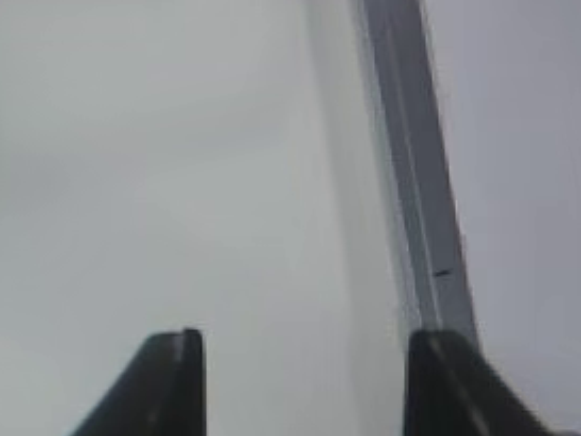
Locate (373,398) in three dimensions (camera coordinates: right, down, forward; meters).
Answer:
(0.025, 0.055, 0.327)

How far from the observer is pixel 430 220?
13.01 inches

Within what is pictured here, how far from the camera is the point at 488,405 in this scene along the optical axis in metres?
0.10

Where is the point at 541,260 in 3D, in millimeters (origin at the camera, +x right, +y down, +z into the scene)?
(78, 13, 328)

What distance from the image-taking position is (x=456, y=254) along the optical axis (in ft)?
1.08

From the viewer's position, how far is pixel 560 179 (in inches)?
13.00

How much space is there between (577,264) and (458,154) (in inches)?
1.96

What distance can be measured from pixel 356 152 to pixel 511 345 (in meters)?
0.08

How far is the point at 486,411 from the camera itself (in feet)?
0.32

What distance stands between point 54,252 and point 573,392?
0.17 metres

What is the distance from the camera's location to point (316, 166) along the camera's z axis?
1.095 ft

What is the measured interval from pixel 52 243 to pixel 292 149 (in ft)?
0.27

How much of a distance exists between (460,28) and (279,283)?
10.1 centimetres

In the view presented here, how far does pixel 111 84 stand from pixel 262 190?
6.0 centimetres

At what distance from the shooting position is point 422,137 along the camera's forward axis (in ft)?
1.09

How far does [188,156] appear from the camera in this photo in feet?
1.09

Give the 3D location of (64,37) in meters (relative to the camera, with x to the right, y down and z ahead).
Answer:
(-0.073, -0.059, 0.337)

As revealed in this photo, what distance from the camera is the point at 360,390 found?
1.074 feet
